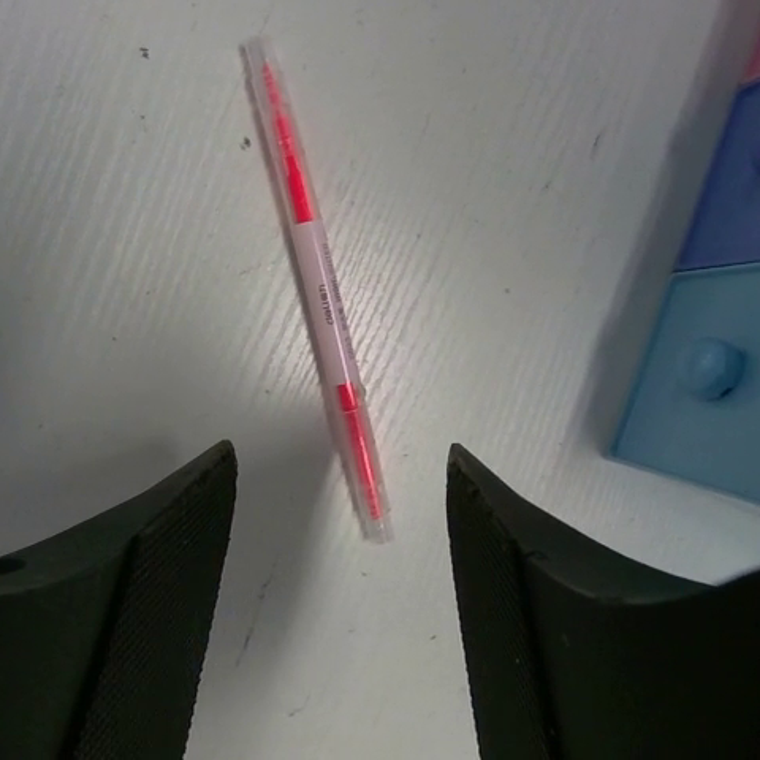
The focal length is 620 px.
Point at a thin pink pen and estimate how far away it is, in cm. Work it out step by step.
Position in the image: (315, 284)
Edges: (257, 39), (378, 540)
Size in the image = sqrt((378 - 257)**2 + (540 - 39)**2) = 515 px
True size ~ 15.5 cm
Depth = focal length * true size / size in the image = 620 * 15.5 / 515 = 18.7 cm
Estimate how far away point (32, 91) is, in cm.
16.1
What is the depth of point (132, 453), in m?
0.176
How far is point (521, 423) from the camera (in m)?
0.214
